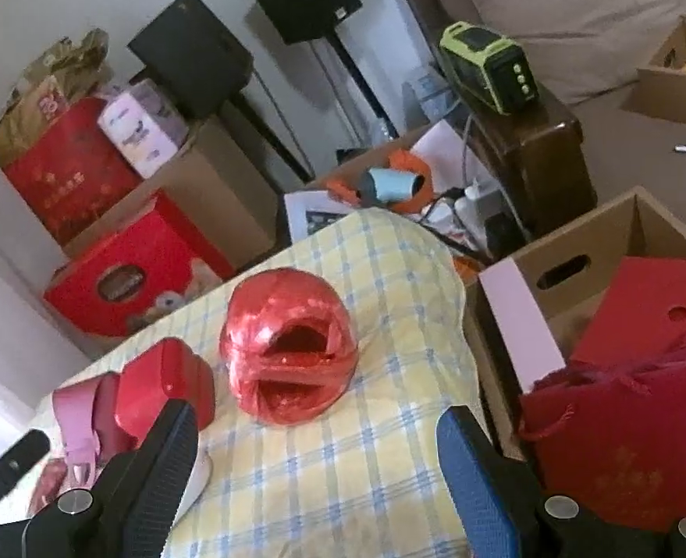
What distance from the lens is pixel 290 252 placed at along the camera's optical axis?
531mm

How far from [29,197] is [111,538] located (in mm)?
967

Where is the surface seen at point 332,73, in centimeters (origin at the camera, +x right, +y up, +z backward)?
(-2.0, 49.8, -109.4)

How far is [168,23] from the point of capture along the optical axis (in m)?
0.753

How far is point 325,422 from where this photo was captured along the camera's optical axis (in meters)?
0.331

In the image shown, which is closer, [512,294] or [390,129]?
[512,294]

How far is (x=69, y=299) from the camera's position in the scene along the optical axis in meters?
0.832

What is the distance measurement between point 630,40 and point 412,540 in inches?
34.10

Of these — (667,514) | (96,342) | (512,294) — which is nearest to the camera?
(667,514)

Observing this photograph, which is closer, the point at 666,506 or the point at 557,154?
the point at 666,506

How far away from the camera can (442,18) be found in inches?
38.10

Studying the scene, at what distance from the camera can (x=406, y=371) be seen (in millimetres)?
326

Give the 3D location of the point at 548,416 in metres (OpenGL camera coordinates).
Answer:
(0.145, -0.096, -0.307)

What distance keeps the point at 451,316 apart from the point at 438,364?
0.077 metres

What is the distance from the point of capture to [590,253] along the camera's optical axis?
48.1 cm

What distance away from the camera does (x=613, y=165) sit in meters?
0.611

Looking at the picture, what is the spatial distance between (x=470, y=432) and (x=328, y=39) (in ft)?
3.371

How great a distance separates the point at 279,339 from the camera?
30.2 cm

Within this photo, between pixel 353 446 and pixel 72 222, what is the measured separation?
0.802 m

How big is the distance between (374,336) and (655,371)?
0.676 feet

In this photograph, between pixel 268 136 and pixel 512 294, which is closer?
pixel 512 294

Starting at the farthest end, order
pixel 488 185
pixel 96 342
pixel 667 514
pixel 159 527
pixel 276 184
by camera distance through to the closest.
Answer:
pixel 276 184 → pixel 96 342 → pixel 488 185 → pixel 667 514 → pixel 159 527

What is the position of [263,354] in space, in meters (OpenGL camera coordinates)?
(-0.050, -0.048, -0.300)
